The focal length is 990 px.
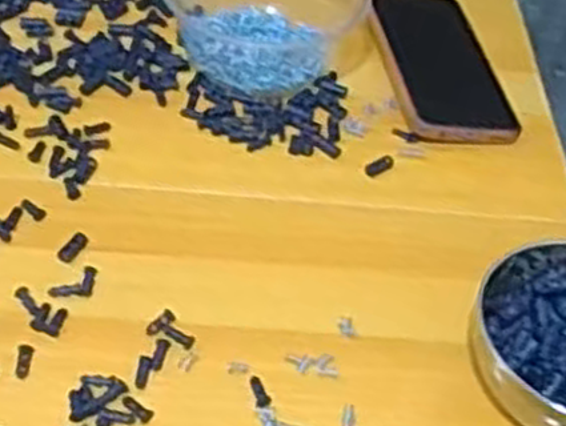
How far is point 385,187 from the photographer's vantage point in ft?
1.984

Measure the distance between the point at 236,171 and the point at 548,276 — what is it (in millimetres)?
197

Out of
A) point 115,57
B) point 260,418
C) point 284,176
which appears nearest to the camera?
point 260,418

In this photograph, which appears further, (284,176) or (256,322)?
(284,176)

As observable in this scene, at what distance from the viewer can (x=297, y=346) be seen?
507 millimetres

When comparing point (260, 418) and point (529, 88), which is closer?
point (260, 418)

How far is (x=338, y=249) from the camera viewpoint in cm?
55.9

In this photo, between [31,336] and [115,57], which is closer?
[31,336]

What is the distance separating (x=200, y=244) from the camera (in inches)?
21.63

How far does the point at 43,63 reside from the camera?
0.652 m

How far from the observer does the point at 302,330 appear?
51.4 centimetres

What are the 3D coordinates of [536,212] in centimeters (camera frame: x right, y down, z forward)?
(15.3, 0.0, 60.5)

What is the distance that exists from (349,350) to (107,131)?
8.41 inches

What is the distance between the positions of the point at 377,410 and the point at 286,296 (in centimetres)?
8.2

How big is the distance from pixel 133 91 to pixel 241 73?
7.2cm

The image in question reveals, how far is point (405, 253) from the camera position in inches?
22.01

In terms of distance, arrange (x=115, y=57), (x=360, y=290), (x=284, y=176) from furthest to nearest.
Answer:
1. (x=115, y=57)
2. (x=284, y=176)
3. (x=360, y=290)

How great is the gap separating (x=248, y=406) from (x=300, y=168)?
182 millimetres

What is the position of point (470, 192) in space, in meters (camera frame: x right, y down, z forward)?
(0.115, -0.013, 0.611)

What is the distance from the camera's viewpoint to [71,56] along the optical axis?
2.162 ft

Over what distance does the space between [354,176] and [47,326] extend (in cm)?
21.3

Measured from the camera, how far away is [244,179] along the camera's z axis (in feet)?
1.962

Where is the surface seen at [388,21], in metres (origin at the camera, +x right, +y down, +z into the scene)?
(0.075, -0.136, 0.708)
